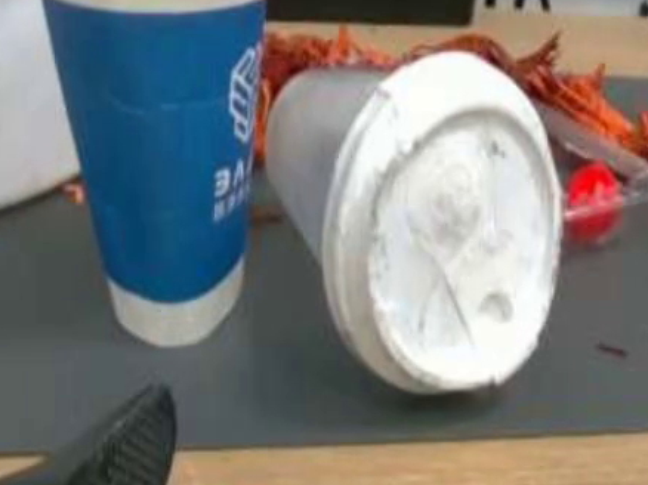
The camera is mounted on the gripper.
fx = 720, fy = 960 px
From where the picture was taken, point [73, 402] is about 250 mm away.
The estimated depth of point [367, 224] from the camera is 207 mm.
The depth of point [306, 302] is 299 mm.
Measured from the camera, point [628, 215] sits behind point [89, 395] by 108 mm.
The distance from point [392, 426] to point [73, 402] is 108 mm.
Point [628, 215] lies at a distance from point [306, 302] of about 179 mm.
